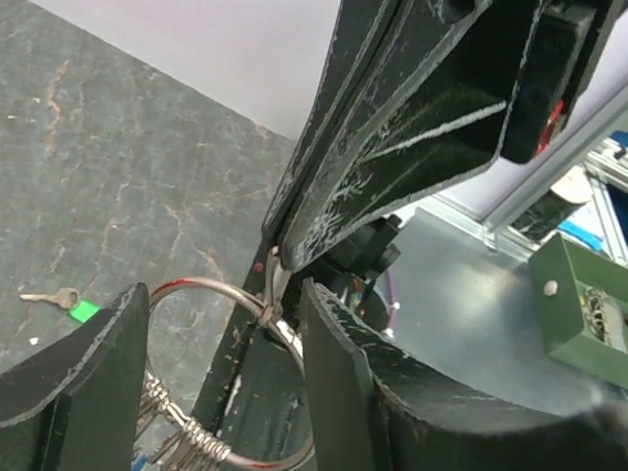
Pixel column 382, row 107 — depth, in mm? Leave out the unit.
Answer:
148
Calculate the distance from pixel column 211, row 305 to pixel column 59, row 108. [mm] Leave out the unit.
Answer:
313
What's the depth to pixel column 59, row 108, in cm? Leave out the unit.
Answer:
63.7
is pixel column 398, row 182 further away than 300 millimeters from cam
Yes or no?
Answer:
No.
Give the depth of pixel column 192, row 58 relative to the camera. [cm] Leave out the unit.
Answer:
81.3
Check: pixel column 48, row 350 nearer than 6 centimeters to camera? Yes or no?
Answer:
No.
